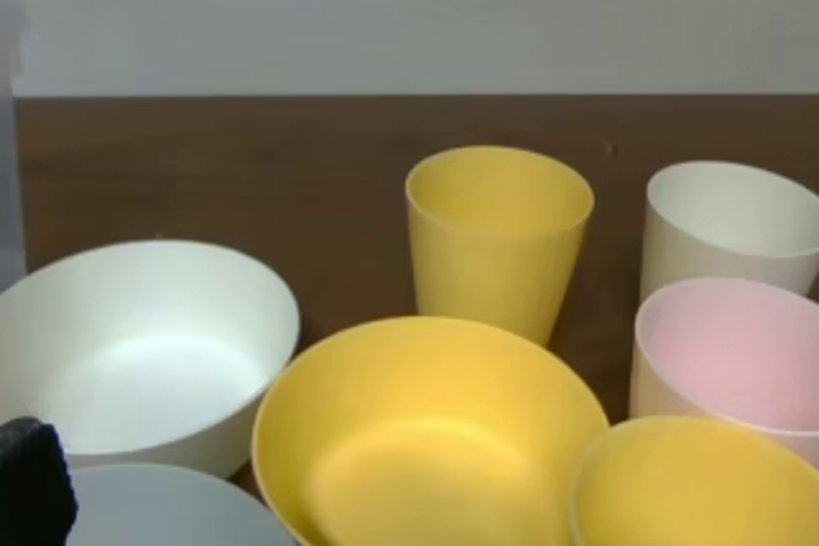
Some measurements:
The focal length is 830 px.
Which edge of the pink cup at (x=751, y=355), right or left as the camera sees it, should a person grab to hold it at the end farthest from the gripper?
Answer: right
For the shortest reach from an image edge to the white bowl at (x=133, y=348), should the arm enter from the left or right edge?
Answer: left
